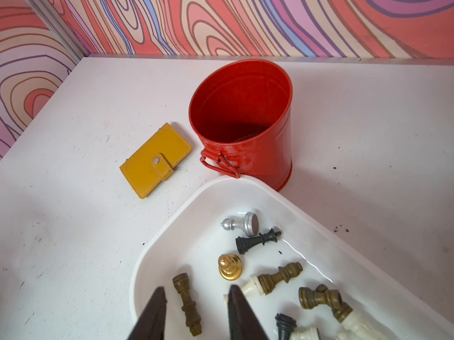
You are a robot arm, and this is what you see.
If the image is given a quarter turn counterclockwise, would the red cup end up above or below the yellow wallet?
Above

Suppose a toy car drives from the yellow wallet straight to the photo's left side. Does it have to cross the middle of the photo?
No

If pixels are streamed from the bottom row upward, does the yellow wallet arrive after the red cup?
No

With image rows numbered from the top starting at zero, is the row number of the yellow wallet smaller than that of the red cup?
No

